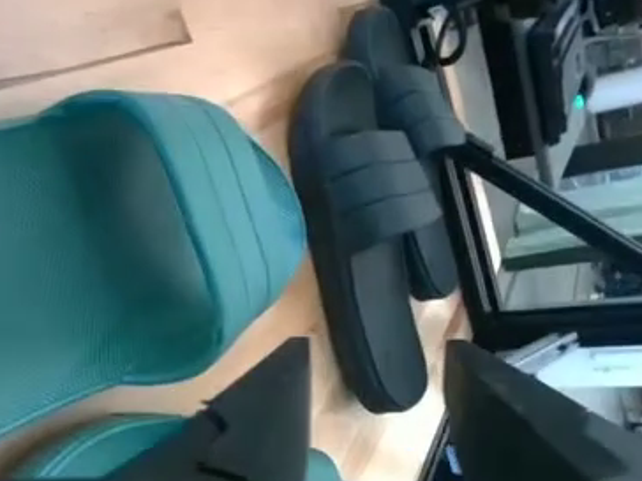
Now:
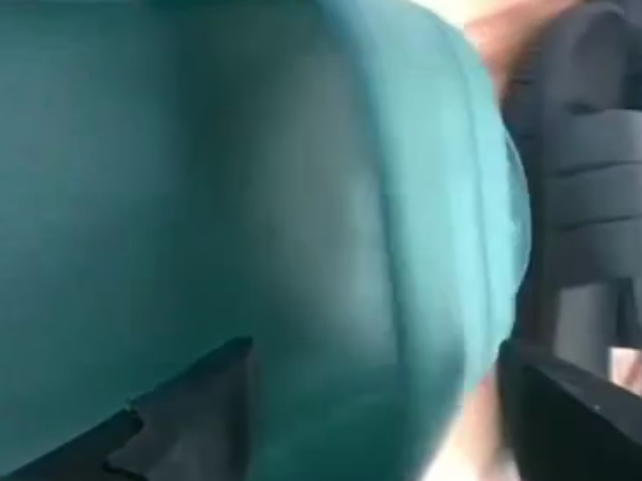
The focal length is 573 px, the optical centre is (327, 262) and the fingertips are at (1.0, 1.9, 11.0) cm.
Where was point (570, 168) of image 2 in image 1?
[338, 174]
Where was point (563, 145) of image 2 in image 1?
[331, 159]
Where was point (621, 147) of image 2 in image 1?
[369, 155]
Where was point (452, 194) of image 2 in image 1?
[225, 206]
